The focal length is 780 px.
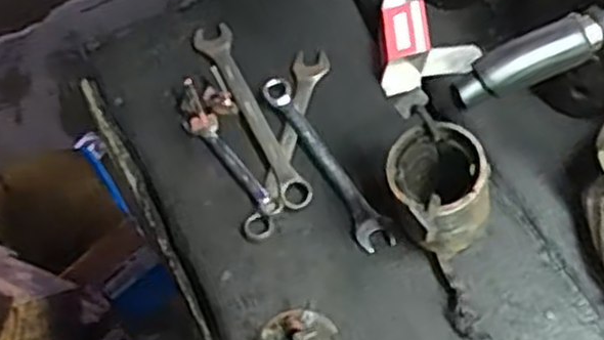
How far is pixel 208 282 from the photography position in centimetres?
70.3

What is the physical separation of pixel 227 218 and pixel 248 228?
3.6 centimetres

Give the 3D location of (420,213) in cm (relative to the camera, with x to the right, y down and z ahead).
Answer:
(8.6, 3.2, 56.5)

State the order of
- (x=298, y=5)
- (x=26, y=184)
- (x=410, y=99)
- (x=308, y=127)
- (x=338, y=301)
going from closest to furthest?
(x=410, y=99)
(x=338, y=301)
(x=308, y=127)
(x=298, y=5)
(x=26, y=184)

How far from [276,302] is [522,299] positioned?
0.211 metres

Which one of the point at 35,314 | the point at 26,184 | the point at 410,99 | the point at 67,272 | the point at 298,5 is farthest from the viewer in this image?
the point at 26,184

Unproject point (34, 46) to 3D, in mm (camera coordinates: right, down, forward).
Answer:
(-674, -312, 2010)

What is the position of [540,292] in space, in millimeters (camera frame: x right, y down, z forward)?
(202, 104, 649)

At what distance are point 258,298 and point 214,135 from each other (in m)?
0.174

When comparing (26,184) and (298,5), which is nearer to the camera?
(298,5)

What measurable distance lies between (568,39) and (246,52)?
411 mm

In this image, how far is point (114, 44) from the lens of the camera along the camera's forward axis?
0.852 m

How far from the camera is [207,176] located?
2.502ft

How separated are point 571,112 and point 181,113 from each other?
0.373m

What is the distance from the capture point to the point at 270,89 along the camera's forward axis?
2.527 feet

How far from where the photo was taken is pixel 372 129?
2.410 feet

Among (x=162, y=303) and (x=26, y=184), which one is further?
(x=26, y=184)

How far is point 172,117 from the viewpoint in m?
0.777

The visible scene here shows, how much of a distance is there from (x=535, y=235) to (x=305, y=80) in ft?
0.881

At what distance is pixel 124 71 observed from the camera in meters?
0.828

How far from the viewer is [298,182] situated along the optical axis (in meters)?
0.718

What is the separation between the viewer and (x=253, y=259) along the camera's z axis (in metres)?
0.703

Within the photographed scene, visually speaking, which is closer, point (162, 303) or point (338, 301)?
point (338, 301)
